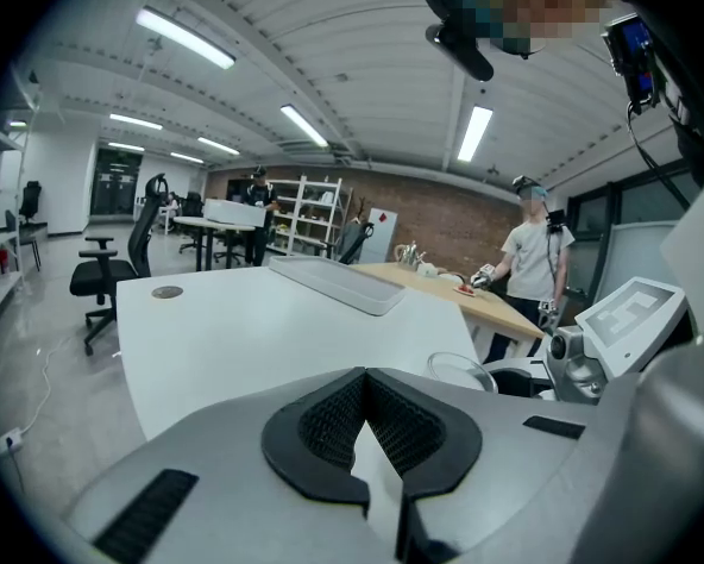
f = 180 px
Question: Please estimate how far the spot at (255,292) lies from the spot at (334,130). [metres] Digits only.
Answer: 3.43

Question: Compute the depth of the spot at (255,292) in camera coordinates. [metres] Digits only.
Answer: 0.34

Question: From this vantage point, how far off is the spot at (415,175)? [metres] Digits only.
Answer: 3.21

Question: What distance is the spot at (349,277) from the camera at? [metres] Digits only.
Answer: 0.59

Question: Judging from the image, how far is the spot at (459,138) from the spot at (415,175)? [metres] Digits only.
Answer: 1.22

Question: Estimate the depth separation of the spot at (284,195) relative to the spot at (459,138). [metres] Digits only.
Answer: 2.34

